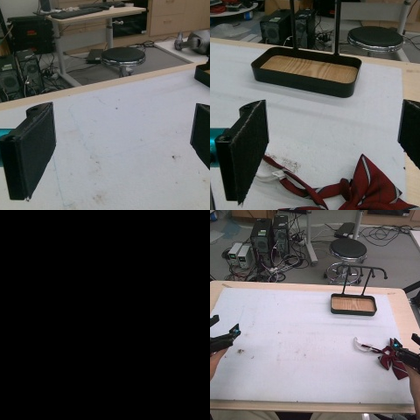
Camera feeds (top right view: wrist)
camera-to-black tray at (x=308, y=70) distance	39.8 cm.
nearer of the spot at (x=343, y=103) and the spot at (x=282, y=130)	The spot at (x=282, y=130).
closer: the spot at (x=368, y=97) or the spot at (x=325, y=132)	The spot at (x=325, y=132).
range to the spot at (x=342, y=118)	30.8 cm.
farther from camera (the spot at (x=264, y=176) vs the spot at (x=287, y=35))	The spot at (x=287, y=35).
